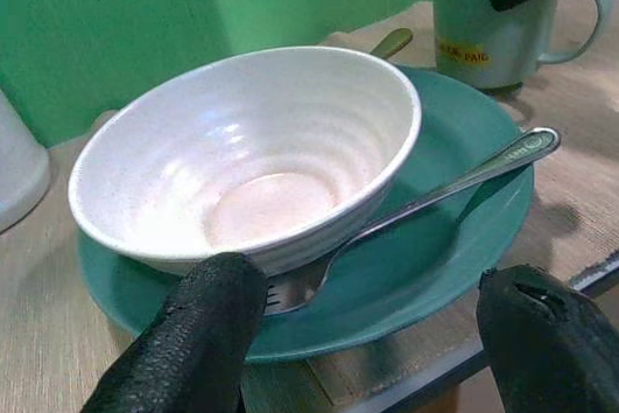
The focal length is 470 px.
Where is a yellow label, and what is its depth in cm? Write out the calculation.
Location: (471, 55)
Endpoints: (438, 49), (490, 57)
Size in pixels = sqrt((490 - 438)^2 + (57 - 49)^2) = 53 px
Physical size ≈ 3.4 cm
Depth = focal length * physical size / size in pixels = 470 * 3.4 / 53 = 30.2 cm
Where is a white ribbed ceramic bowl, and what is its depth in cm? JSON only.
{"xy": [264, 154], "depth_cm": 26.2}
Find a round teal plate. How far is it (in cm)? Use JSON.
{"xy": [399, 277], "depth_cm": 21.0}
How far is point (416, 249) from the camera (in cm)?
21.9
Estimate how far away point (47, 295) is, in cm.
25.6
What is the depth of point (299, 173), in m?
0.254
